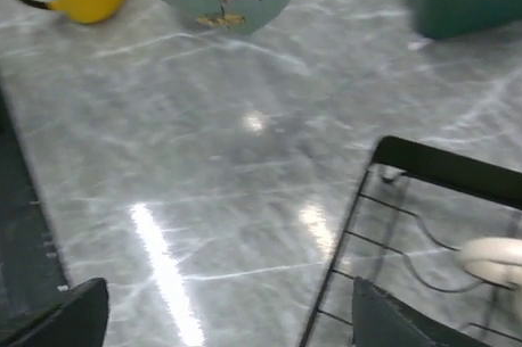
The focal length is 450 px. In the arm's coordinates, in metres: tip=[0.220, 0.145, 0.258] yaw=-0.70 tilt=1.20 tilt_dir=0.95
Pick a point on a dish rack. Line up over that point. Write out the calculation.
Dish rack: pixel (425, 198)
Going straight down, the gripper lands at: (292, 346)
Offset right in the picture ≈ 0.121 m
Offset up in the picture ≈ 0.128 m
Picture right, in the arm's axes = (cos(yaw), sin(yaw)) = (cos(-0.70), sin(-0.70)) = (0.765, -0.644)
Picture up, in the arm's axes = (-sin(yaw), cos(yaw)) = (0.644, 0.765)
Move = offset right * picture right + offset up * picture up = 0.121 * (0.765, -0.644) + 0.128 * (0.644, 0.765) = (0.175, 0.020) m
Goal = tip + move = (0.220, 0.145) + (0.175, 0.020) = (0.395, 0.165) m
Length of the move = sqrt(0.175^2 + 0.020^2) = 0.176 m
Already lined up (within 0.02 m)? 0.176 >= 0.02, so no
